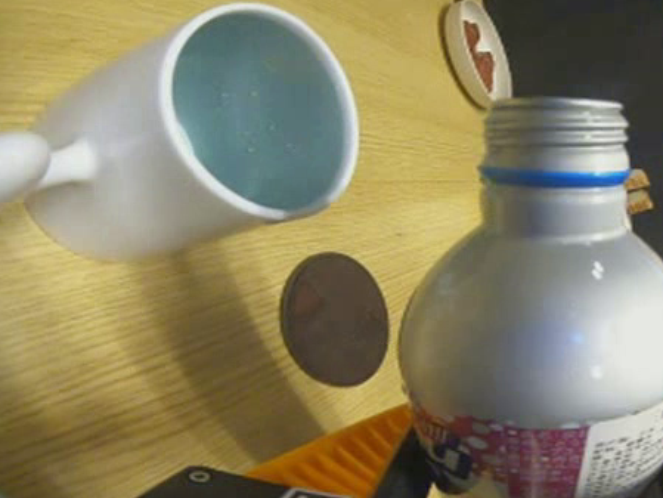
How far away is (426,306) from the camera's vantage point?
10.0 centimetres

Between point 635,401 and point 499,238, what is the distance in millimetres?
47

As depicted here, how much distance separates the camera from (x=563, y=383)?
7.6cm

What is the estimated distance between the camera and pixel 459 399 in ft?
0.290

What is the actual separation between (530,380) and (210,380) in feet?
0.544

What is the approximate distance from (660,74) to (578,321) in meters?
0.901

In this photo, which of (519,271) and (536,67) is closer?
(519,271)

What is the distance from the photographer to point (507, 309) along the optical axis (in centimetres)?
8.4

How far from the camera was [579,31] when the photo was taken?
771 millimetres

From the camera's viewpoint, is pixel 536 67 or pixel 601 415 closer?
pixel 601 415

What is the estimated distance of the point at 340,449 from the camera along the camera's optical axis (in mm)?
120

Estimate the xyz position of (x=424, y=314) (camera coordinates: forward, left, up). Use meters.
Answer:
(0.100, -0.019, -0.016)

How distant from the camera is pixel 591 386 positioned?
74mm

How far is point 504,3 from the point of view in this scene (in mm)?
870

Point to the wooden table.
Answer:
[61, 377]

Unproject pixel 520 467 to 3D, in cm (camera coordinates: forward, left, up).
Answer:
(8.6, -3.5, -5.4)

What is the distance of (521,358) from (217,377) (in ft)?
0.546

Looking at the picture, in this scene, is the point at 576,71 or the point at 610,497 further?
the point at 576,71
